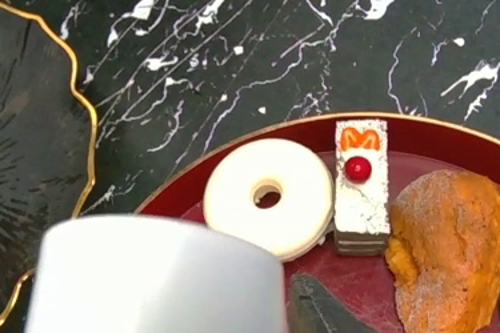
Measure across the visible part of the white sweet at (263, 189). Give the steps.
Physical span ≈ 6.8 cm
Opposite edges: (216, 168), (329, 219)
Span in pixels = √((329 − 216)² + (219 − 168)²) = 124 px
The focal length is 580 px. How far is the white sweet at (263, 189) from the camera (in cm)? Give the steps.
Distance = focal length × physical span / span in pixels = 580 × 6.8 / 124 = 31.8 cm
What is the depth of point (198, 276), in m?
0.082
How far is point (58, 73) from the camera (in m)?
0.354
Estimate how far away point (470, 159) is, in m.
0.305
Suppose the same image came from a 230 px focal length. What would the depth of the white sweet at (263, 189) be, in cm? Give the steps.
Distance = focal length × physical span / span in pixels = 230 × 6.8 / 124 = 12.6 cm
